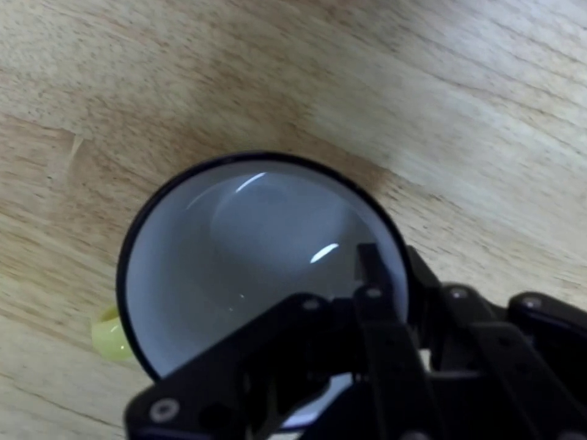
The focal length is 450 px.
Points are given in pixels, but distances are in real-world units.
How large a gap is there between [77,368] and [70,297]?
4.2 centimetres

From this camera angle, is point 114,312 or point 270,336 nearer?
point 270,336

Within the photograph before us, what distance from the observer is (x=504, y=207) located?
0.759 ft

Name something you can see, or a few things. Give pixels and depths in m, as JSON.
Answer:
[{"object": "handle", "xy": [111, 338], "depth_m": 0.242}]

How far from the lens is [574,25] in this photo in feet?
0.698

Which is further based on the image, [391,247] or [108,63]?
[108,63]

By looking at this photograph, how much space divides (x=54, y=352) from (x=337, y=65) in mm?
219

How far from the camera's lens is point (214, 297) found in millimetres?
204

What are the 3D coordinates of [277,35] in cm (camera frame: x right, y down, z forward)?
(-0.8, -8.9, 21.8)

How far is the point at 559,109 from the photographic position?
8.69 inches

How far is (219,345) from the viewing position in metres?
0.103

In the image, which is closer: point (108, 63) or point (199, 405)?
point (199, 405)

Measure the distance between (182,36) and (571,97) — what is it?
0.636 feet

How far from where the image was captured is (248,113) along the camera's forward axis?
226mm

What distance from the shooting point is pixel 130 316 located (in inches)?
6.09

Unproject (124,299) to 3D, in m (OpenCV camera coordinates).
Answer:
(-0.057, 0.027, 0.154)

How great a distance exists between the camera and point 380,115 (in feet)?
0.734

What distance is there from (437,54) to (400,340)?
0.168 m
